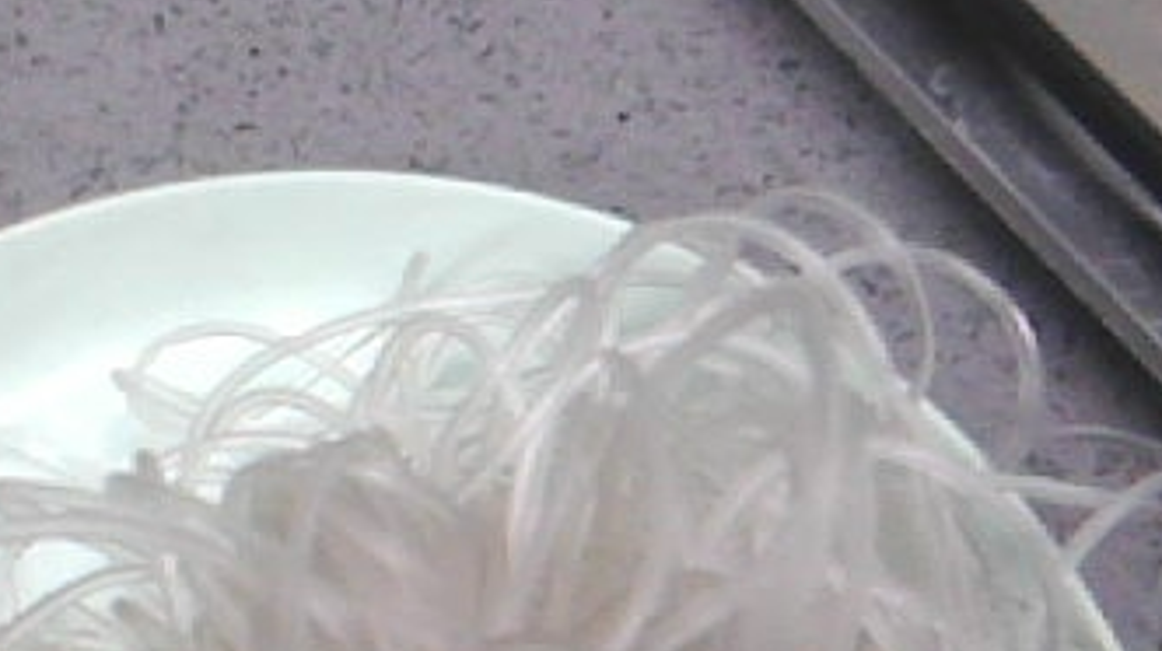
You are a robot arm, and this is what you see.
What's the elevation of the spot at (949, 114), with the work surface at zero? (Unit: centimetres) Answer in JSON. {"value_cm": 2.2}
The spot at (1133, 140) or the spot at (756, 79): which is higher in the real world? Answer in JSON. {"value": "spot at (1133, 140)"}
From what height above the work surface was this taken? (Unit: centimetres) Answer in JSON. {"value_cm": 19.3}
